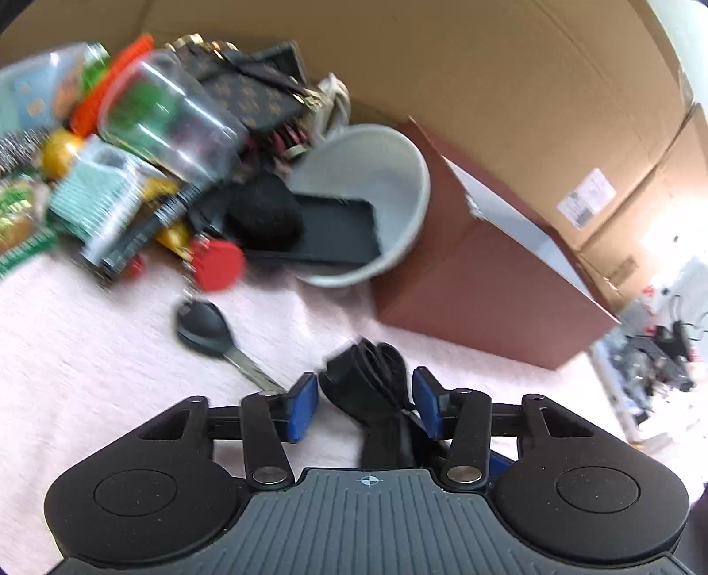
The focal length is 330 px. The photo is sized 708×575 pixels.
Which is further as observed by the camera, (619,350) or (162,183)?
(619,350)

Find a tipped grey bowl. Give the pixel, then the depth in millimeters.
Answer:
(381, 195), 229 millimeters

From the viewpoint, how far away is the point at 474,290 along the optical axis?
22.5cm

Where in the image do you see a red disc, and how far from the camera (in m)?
(219, 264), 0.177 m

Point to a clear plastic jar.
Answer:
[168,115]

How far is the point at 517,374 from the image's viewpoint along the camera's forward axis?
1.026ft

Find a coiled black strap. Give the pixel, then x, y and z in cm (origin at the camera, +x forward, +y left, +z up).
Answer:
(376, 389), at (14.1, -0.4, -4.0)

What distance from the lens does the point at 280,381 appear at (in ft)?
0.556

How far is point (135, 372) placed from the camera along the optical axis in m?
0.126

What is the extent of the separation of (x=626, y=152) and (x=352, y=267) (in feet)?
1.476

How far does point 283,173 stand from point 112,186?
128mm

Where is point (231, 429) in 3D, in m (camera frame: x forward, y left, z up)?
(0.089, 0.042, -0.040)

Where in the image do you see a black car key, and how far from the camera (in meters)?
(208, 330), 0.156 meters

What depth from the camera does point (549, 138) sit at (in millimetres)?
328

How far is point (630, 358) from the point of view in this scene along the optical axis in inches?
21.25

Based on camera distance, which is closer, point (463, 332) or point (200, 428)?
point (200, 428)

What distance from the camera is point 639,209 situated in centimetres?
41.0

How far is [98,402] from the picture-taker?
10.5cm

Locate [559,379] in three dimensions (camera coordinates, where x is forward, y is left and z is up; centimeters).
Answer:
(36.7, -24.9, -10.4)

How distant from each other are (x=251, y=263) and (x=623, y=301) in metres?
0.787

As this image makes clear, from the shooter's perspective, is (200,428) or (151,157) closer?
(200,428)

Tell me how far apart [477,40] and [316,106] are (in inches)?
7.80
